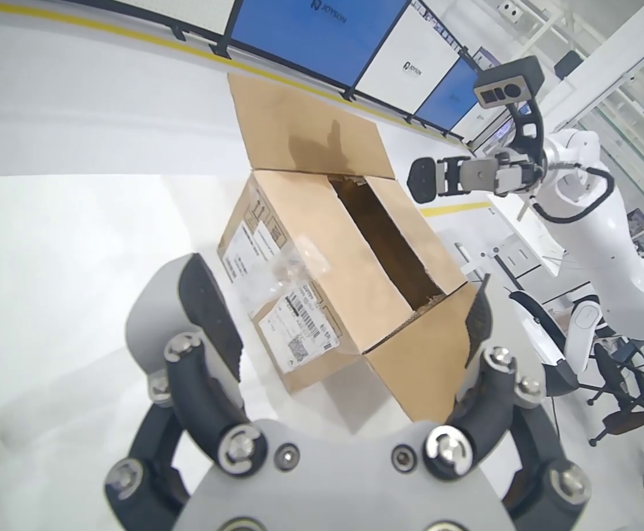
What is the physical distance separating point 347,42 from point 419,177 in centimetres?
291.0

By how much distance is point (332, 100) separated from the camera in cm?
284.0

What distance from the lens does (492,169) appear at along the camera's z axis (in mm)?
302

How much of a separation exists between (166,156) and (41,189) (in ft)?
3.540

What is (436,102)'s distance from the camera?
3.936 metres

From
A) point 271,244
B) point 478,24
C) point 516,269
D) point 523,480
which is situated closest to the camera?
point 523,480

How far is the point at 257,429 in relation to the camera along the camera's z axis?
0.062m

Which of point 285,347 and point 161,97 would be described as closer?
point 285,347

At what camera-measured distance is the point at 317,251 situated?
0.295 meters

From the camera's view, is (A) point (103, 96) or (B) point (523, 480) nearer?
(B) point (523, 480)

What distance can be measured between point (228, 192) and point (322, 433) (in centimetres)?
41.6

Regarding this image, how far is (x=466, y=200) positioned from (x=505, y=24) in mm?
3851

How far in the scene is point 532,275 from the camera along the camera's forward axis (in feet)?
8.642

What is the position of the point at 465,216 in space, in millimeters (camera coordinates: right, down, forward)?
(1736, -596, 3215)

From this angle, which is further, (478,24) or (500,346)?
(478,24)

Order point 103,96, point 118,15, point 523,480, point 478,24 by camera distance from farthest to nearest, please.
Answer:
point 478,24 > point 118,15 > point 103,96 > point 523,480

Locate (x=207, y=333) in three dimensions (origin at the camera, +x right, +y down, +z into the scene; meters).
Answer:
(-0.038, 0.022, 0.095)

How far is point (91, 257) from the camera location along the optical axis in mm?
337

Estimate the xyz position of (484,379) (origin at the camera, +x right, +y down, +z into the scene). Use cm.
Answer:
(4.6, 3.3, 7.5)

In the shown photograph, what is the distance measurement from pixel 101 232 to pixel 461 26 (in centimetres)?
676.9

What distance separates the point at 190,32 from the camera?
1.887m

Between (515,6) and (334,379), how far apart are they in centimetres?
695.1

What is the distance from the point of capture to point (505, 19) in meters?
4.400
